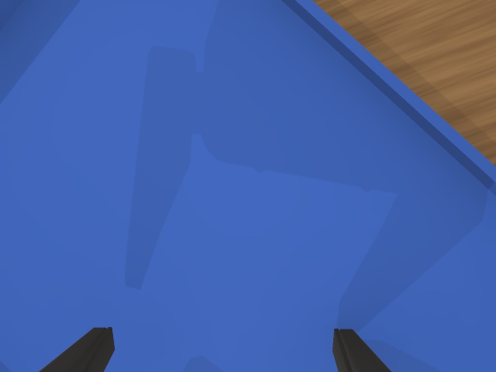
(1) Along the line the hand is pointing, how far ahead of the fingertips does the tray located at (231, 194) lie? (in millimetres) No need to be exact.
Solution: approximately 20 millimetres
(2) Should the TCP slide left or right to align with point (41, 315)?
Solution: left
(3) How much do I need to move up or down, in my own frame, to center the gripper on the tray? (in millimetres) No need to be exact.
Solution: 45 millimetres up
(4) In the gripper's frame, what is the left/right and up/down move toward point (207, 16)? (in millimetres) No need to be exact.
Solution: 6 millimetres to the left; 104 millimetres up
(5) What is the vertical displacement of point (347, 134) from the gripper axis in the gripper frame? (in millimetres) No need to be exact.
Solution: 66 millimetres up
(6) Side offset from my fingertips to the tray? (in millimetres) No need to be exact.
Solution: 2 millimetres to the right
